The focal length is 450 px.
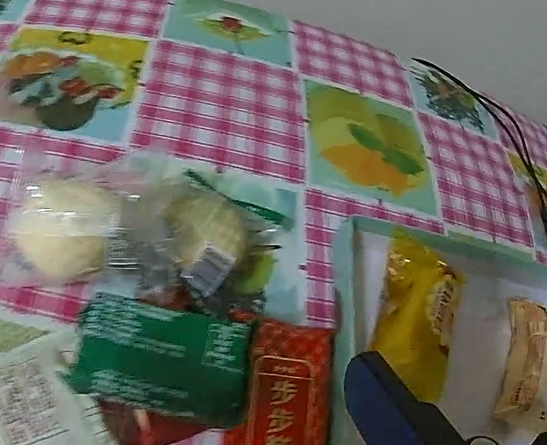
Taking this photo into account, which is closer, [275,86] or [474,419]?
[474,419]

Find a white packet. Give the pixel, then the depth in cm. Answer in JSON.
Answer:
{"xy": [55, 427], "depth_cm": 16.4}

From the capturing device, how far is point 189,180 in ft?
0.887

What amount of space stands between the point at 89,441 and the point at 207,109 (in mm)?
238

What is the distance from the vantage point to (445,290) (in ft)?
0.784

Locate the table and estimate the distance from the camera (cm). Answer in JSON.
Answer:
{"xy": [233, 107], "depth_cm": 32.7}

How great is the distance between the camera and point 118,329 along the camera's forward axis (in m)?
0.169

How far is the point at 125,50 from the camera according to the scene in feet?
1.072

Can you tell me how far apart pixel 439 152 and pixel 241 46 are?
0.200m

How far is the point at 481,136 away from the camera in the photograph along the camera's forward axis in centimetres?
43.5

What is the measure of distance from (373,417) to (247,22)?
383mm

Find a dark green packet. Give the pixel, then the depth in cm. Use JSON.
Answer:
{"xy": [164, 358], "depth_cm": 17.0}

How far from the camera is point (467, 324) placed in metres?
0.296

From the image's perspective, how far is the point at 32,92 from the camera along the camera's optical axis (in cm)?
27.6

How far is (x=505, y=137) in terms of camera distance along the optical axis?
458 mm

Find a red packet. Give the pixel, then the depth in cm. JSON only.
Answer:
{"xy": [276, 430], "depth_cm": 20.7}

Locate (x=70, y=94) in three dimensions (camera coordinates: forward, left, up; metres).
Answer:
(0.287, 0.141, 0.094)

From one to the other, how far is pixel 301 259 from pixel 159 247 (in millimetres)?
101

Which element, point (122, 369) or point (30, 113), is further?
point (30, 113)

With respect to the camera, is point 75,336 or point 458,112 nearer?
point 75,336

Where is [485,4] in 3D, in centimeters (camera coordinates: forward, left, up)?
(42.5, -25.7, 23.8)
